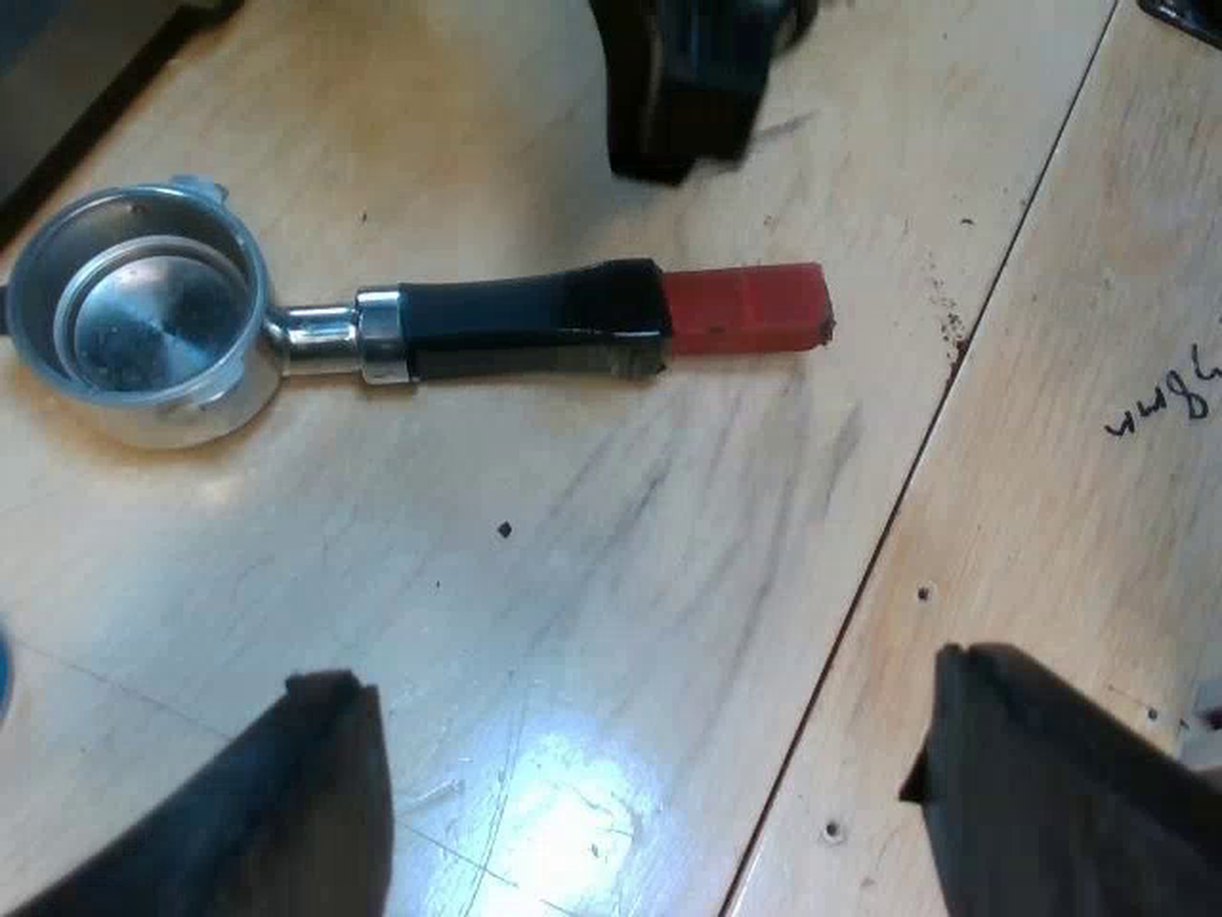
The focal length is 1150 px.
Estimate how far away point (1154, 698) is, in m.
0.320
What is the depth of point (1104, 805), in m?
0.084
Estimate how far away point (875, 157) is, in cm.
37.9
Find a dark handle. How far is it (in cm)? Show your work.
Pixel: (592, 319)
Edges: (401, 321), (669, 318)
Size in the image = sqrt((669 - 401)**2 + (321 - 318)**2) = 268 px
Real size ~ 7.1 cm
Distance from the camera = focal length * real size / size in the image = 1150 * 7.1 / 268 = 30.5 cm
